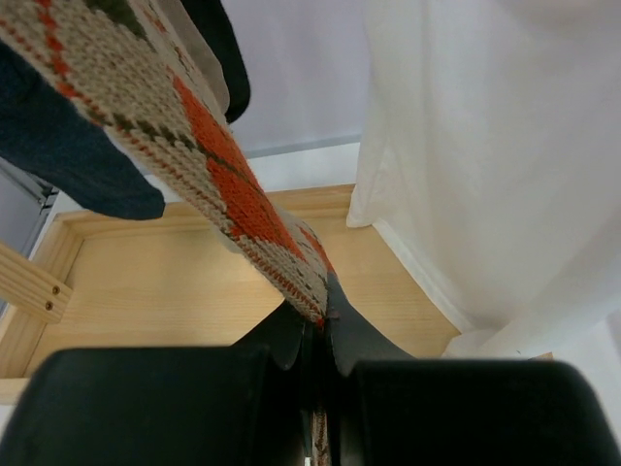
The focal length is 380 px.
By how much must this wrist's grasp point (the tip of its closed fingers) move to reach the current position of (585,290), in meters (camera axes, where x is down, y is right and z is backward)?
(0.007, 0.124, -0.025)

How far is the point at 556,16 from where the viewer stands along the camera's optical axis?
0.516ft

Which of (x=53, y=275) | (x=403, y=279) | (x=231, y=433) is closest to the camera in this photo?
(x=231, y=433)

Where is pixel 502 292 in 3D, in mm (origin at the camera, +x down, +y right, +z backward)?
(45, 141, -284)

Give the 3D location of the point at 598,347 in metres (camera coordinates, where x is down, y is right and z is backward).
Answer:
(0.108, 0.270, -0.358)

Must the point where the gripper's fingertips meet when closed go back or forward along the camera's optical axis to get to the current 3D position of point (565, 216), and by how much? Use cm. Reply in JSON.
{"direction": "forward", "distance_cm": 3.3}

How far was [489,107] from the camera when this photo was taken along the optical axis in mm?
216

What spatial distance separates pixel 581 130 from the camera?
0.525ft

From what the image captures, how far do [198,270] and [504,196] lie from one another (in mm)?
369

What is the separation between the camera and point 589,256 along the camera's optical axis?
0.17 metres

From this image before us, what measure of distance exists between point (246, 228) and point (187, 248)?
0.45m

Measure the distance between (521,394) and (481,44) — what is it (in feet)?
0.72

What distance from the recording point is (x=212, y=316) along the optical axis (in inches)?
17.29

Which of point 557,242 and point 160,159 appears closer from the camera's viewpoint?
point 160,159

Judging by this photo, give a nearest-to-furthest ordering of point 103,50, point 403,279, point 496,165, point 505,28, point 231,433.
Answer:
1. point 231,433
2. point 103,50
3. point 505,28
4. point 496,165
5. point 403,279

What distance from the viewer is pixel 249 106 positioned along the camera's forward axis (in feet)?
1.82

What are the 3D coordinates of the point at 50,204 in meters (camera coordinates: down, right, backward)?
(-0.050, -0.449, -0.637)

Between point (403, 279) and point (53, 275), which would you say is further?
point (53, 275)

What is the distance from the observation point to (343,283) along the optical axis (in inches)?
17.13

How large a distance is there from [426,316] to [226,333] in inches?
8.64

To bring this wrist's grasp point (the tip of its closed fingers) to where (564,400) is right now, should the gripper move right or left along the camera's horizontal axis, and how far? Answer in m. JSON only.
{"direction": "right", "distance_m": 0.020}

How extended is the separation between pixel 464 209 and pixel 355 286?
0.19 meters

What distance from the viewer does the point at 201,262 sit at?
48.6 centimetres

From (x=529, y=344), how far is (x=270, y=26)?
0.44 meters

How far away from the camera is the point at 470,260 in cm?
30.2

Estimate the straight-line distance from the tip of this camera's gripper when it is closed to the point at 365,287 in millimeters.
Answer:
288
